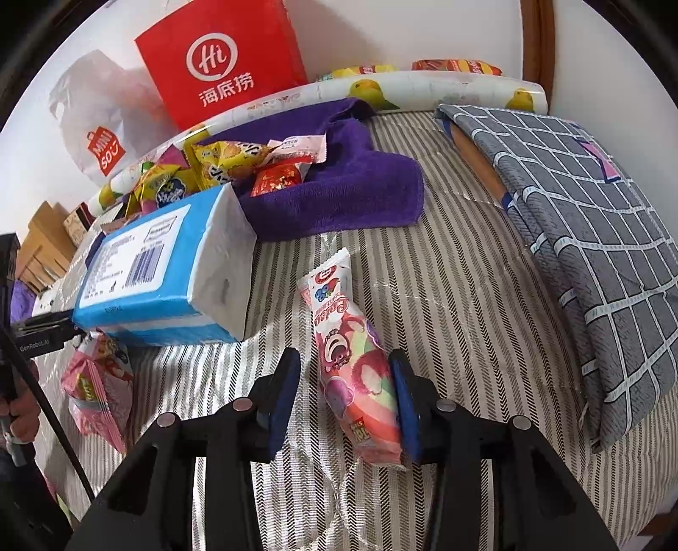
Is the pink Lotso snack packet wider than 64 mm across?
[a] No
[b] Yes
a
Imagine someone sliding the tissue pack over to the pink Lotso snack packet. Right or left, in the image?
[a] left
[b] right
b
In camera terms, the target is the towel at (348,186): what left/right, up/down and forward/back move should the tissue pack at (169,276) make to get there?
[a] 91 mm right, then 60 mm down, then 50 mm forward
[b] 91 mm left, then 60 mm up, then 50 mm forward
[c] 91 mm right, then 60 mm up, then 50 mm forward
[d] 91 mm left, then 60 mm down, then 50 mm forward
c
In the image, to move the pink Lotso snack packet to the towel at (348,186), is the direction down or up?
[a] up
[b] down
a
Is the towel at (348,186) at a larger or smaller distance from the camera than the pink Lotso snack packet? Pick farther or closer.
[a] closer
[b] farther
b
